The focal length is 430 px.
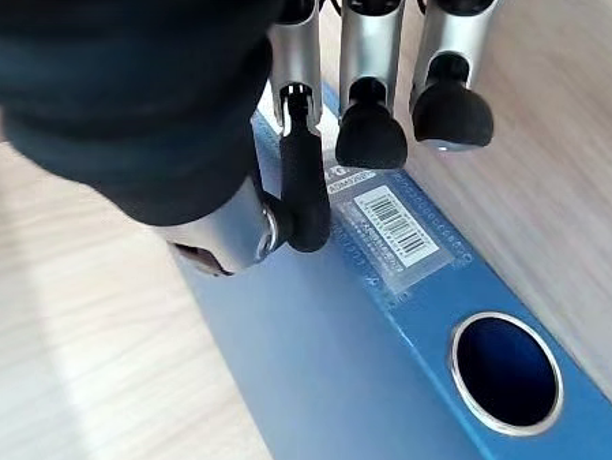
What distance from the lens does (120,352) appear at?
336 mm

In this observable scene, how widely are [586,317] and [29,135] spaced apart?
171 millimetres

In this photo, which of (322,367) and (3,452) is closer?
(322,367)

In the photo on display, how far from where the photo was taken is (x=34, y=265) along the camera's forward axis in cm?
35.4

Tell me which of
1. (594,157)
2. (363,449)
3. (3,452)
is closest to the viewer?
(594,157)

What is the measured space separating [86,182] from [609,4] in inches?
5.47

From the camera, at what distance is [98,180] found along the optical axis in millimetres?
64

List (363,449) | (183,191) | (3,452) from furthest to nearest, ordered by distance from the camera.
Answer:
1. (3,452)
2. (363,449)
3. (183,191)

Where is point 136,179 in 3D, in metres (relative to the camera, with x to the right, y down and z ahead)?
(-0.027, -0.008, 0.066)

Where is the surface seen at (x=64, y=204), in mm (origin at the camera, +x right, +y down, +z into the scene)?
(-223, -24, 383)

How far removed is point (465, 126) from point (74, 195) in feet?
1.232

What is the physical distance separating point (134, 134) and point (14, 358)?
0.346 m

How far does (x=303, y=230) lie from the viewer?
13.3 centimetres

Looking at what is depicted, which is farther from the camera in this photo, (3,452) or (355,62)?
(3,452)

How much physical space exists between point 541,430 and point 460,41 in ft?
0.370

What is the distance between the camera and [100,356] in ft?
1.088

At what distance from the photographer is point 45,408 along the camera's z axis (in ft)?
1.006

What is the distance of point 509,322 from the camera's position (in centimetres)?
14.6

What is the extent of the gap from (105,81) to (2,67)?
0.038ft

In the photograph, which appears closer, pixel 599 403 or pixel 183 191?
pixel 183 191

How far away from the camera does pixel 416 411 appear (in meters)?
0.142

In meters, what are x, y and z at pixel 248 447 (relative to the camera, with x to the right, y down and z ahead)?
(-0.043, 0.161, 0.321)

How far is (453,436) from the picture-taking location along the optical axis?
129 millimetres
